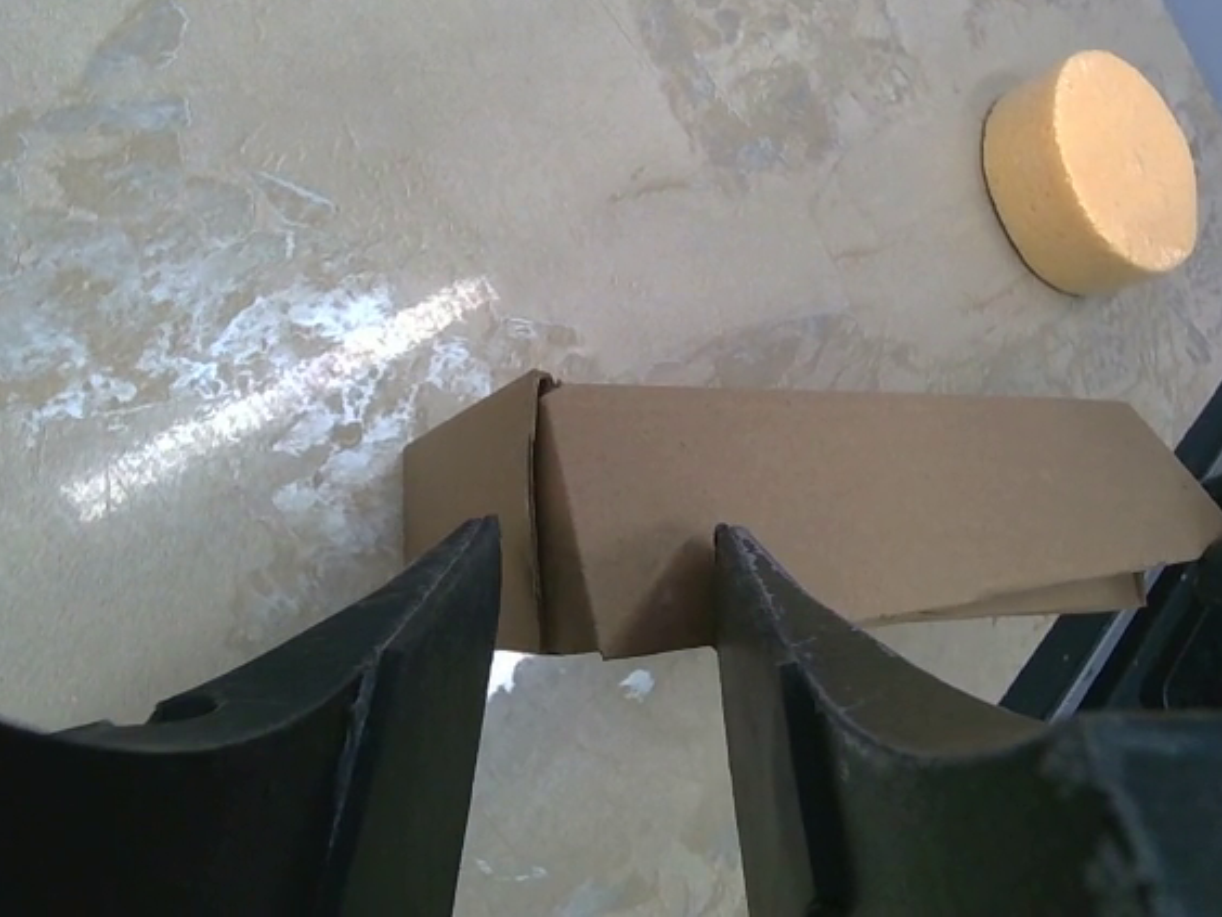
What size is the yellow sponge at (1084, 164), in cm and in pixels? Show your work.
Real span ≈ 9.9 cm
Edges: (1035, 81), (1149, 275)
Apparent span = √((1149 − 1035)² + (275 − 81)²) = 225 px
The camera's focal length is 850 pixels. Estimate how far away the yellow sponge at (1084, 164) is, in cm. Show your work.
Distance from the camera = focal length × real span / apparent span = 850 × 9.9 / 225 = 37.4 cm
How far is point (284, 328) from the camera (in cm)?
22.0
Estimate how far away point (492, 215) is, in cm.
25.7
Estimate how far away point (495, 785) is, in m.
0.223
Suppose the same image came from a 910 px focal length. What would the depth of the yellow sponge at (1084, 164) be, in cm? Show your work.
Distance from the camera = focal length × real span / apparent span = 910 × 9.9 / 225 = 40.0 cm
